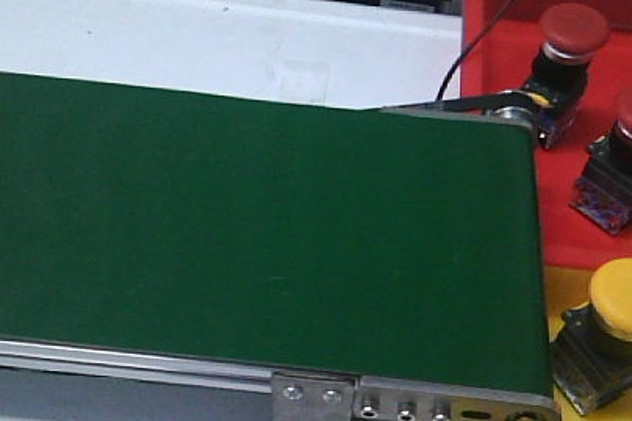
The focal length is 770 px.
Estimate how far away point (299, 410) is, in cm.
31.7
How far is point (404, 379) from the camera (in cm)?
29.8
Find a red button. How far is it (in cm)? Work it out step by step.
Pixel: (576, 28)
Edge pixels: (542, 29), (609, 29)
Span in the image = 609 - 542 = 67 px
Actual span ≈ 3.5 cm
Depth = focal length · actual span / span in the image = 770 · 3.5 / 67 = 40.2 cm
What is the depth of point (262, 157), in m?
0.360
